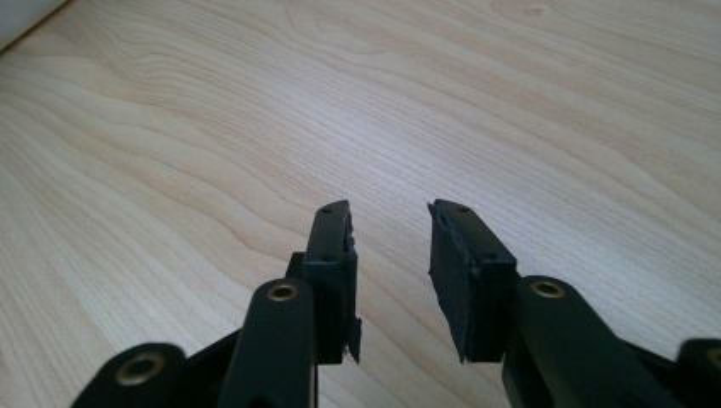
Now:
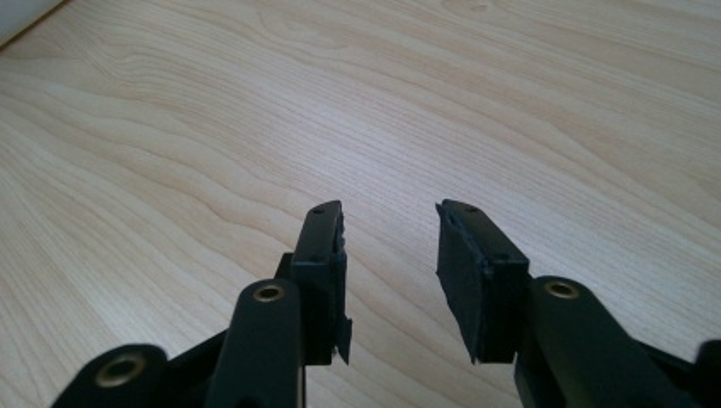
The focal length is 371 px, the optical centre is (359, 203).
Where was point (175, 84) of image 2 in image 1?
[196, 89]
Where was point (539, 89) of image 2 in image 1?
[604, 109]
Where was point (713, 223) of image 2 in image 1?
out of view
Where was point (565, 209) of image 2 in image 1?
[637, 255]
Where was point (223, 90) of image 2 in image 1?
[248, 98]
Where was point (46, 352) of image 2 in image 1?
[59, 389]
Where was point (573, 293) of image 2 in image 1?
on the gripper
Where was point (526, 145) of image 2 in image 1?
[589, 176]
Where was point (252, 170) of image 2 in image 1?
[280, 192]
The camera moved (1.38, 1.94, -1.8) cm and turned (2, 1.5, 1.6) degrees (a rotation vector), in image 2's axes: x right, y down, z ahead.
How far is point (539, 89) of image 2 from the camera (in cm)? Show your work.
In image 1: (604, 109)
Lens distortion: small
Without the rotation = (604, 109) rotated by (-2, -1.5, -1.6) degrees = (586, 118)
Parallax in x = 586 - 539 = 47 px
Pixels from centre = 586 - 359 = 227 px
Depth = (focal length * move right - pixels from centre * move ahead) / parallax = (371 * 1.38 - 227 * (-1.8)) / 47 = (511.98 - (-408.6)) / 47 = 920.58 / 47 = 19.6 cm
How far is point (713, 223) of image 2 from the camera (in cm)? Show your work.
In image 1: out of view, so can't triangulate
Estimated depth ≈ 15.1 cm
